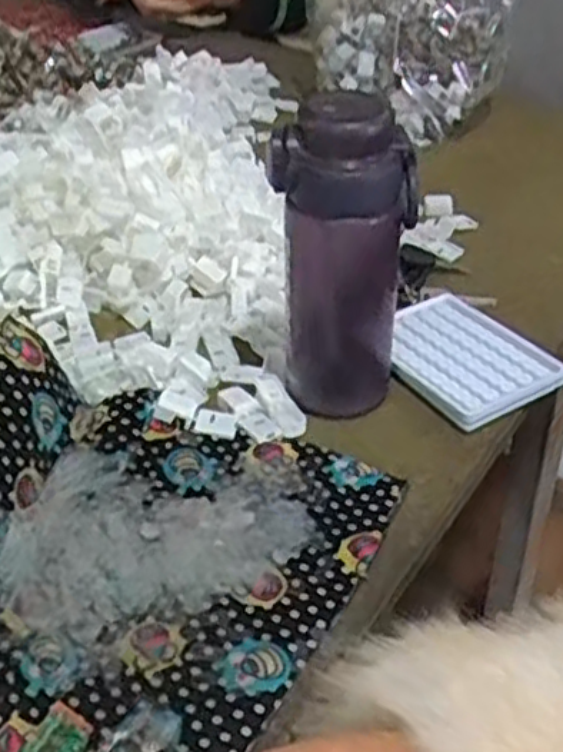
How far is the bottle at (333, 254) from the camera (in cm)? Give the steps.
Endpoints: (335, 91), (364, 415)
Physical span ≈ 20.7 cm
Span in the image = √((364 - 335)² + (415 - 91)²) = 325 px
Focal length ≈ 890 px
Distance = focal length × physical span / span in the image = 890 × 20.7 / 325 = 56.7 cm
